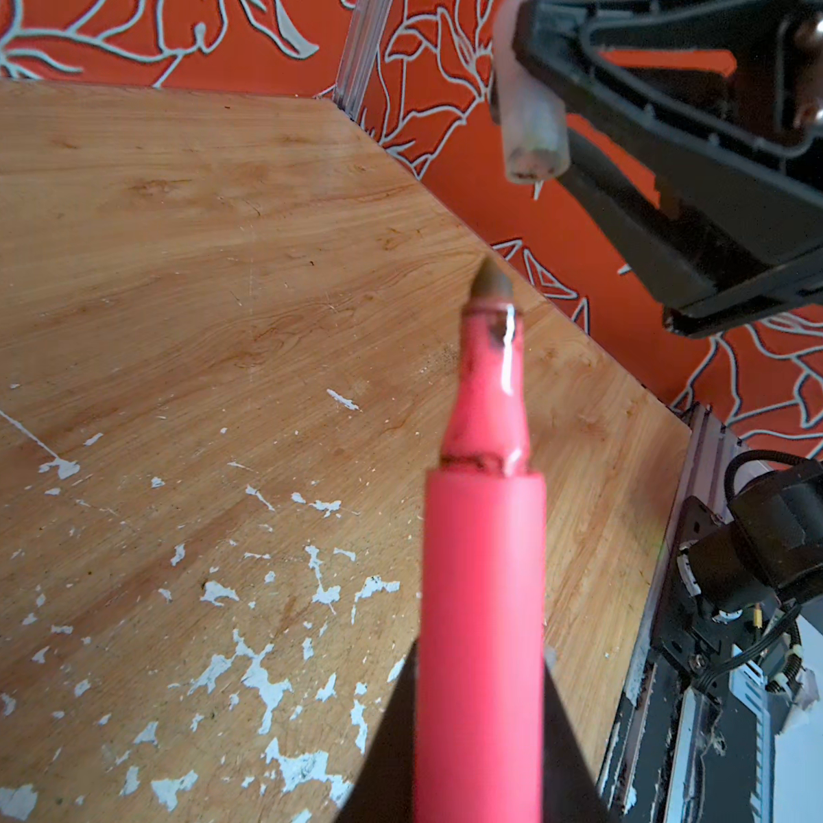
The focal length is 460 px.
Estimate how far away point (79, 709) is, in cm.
20.2
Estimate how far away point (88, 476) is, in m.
0.258
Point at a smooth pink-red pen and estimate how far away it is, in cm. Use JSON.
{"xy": [478, 741], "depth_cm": 5.1}
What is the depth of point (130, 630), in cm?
22.6
